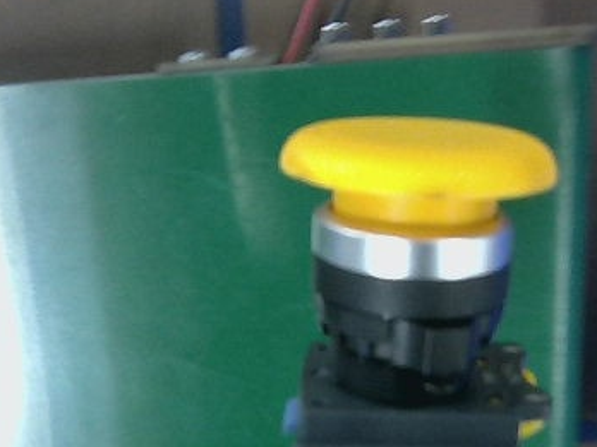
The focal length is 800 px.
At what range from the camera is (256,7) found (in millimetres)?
297

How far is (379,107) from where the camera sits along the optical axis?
9.10 inches

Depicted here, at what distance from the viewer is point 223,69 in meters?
0.232

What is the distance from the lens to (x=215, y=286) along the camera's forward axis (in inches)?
9.72

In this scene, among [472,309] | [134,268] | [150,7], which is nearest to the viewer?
[472,309]

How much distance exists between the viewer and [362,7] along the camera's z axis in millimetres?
295

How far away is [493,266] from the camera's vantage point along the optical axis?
0.116 meters

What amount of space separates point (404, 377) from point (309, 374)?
0.056 ft

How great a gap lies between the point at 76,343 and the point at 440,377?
0.162m

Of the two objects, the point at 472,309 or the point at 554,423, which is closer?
the point at 472,309

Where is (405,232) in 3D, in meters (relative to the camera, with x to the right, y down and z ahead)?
(0.016, 0.001, 0.115)

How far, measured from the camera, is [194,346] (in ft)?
0.825

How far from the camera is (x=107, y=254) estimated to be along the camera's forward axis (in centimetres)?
24.6

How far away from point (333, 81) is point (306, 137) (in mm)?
107

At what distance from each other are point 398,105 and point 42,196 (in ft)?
0.358

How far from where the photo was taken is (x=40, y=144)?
0.783 feet

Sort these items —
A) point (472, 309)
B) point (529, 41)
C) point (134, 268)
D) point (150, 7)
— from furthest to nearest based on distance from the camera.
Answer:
1. point (150, 7)
2. point (134, 268)
3. point (529, 41)
4. point (472, 309)

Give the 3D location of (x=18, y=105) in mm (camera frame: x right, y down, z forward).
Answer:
(-81, -34, 236)

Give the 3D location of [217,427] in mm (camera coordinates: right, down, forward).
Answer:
(-27, 66, 257)

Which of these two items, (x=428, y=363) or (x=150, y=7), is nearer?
(x=428, y=363)

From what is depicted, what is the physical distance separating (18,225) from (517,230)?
0.151m

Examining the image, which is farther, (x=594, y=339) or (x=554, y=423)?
(x=594, y=339)
